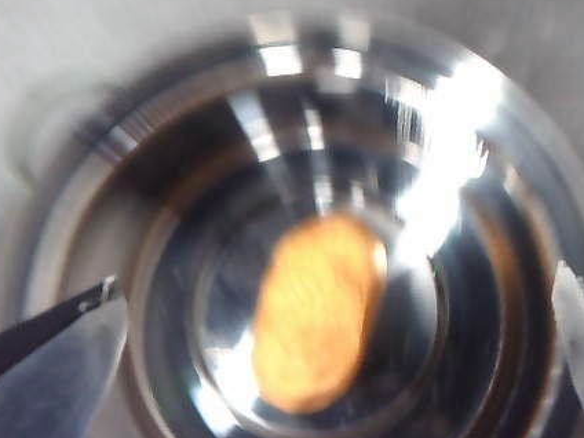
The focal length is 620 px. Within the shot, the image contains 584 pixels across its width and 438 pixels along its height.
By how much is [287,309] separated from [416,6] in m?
0.248

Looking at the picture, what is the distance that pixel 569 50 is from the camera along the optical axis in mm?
385

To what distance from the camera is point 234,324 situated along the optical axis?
0.347 meters

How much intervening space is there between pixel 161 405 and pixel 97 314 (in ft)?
0.682

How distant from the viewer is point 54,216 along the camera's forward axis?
0.273 meters

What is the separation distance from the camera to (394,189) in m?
0.337

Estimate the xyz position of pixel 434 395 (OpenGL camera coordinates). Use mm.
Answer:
(70, -86, -306)

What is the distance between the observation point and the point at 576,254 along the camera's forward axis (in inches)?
9.05

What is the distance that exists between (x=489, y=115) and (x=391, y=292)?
12.4 centimetres

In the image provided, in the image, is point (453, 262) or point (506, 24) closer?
point (453, 262)

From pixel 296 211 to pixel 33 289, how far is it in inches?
5.68

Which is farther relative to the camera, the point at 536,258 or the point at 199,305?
the point at 199,305

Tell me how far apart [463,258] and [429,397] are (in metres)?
0.071

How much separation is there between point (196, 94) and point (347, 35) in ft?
0.231

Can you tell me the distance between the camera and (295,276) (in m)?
0.273

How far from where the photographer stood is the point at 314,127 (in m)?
0.316

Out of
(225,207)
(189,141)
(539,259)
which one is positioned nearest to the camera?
(539,259)

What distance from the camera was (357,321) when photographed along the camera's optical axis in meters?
0.263

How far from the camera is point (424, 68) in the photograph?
0.851 ft

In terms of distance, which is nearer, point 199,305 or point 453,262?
point 453,262

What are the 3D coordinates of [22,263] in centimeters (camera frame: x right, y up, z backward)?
(-11.0, -1.8, -26.8)

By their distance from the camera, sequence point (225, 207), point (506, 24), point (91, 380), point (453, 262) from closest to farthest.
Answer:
1. point (91, 380)
2. point (453, 262)
3. point (225, 207)
4. point (506, 24)

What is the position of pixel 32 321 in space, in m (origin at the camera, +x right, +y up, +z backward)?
(-0.043, -0.017, -0.110)
